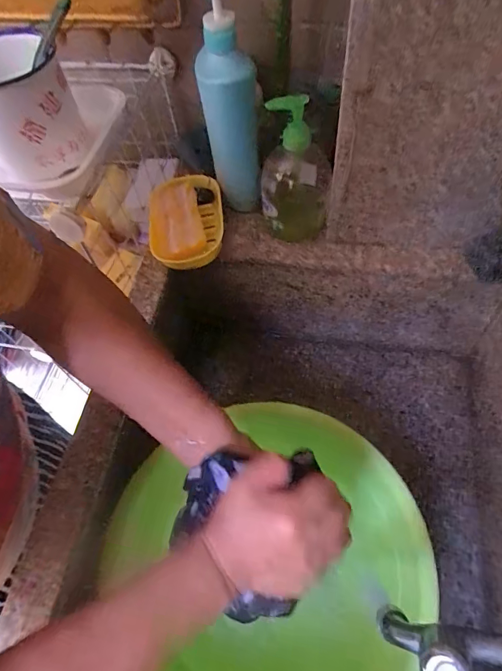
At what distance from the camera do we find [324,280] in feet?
1.87

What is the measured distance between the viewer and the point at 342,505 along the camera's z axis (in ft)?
1.10

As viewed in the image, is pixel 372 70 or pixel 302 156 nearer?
pixel 372 70

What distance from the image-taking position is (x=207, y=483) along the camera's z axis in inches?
14.23

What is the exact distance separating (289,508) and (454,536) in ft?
1.21

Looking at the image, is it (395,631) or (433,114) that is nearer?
(395,631)

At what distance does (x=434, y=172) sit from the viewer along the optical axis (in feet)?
1.47

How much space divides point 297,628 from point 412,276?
0.47 meters

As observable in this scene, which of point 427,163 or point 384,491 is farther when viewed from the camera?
point 384,491

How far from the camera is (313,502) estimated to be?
12.14 inches

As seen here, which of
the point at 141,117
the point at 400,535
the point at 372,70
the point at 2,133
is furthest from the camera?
the point at 141,117

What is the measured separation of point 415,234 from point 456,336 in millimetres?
218

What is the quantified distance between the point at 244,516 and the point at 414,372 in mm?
475

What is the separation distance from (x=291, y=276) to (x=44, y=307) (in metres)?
0.34

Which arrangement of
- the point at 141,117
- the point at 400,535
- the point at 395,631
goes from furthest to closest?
the point at 141,117, the point at 400,535, the point at 395,631

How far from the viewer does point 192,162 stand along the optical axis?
66.1 centimetres

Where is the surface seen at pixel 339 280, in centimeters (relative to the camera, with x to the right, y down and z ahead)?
(12.1, -7.5, 56.4)

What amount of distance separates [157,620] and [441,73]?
482 mm

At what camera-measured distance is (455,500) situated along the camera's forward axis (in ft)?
1.84

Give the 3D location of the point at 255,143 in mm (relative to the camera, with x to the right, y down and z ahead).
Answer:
(6, -234, 507)

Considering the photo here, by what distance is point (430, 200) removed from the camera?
475 mm

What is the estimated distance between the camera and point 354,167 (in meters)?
0.47

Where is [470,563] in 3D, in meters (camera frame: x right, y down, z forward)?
(0.284, 0.295, 0.521)
